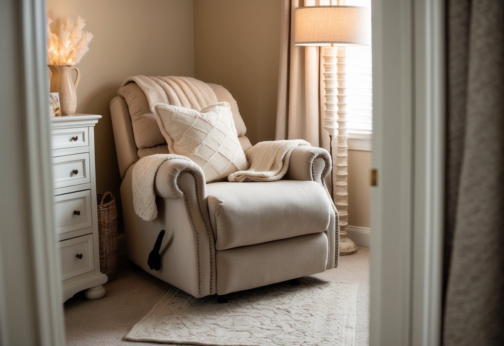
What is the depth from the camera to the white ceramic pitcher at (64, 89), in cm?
249.8
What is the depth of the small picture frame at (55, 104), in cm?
241.8
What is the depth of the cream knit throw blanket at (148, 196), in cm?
246.5
